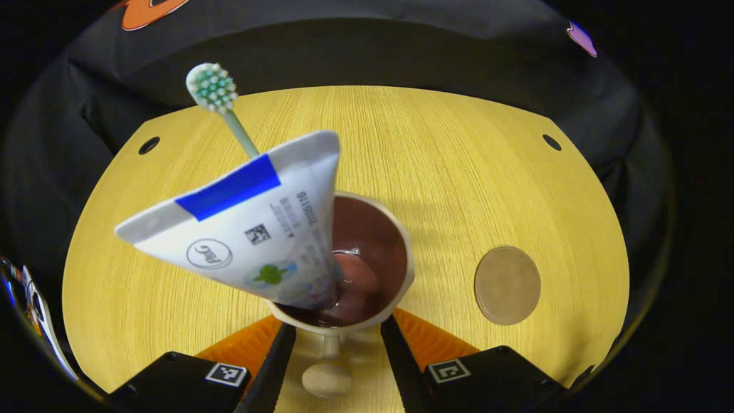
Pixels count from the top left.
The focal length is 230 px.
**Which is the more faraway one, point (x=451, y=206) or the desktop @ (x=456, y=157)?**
The desktop @ (x=456, y=157).

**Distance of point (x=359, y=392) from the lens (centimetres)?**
That's 12.6 centimetres.

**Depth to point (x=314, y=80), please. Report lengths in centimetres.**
The depth is 36.8 centimetres.

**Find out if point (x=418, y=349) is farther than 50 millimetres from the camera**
yes

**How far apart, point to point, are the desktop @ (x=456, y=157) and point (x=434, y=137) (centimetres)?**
The distance is about 5.1 centimetres.

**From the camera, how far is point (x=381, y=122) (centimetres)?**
32.7 centimetres or so.

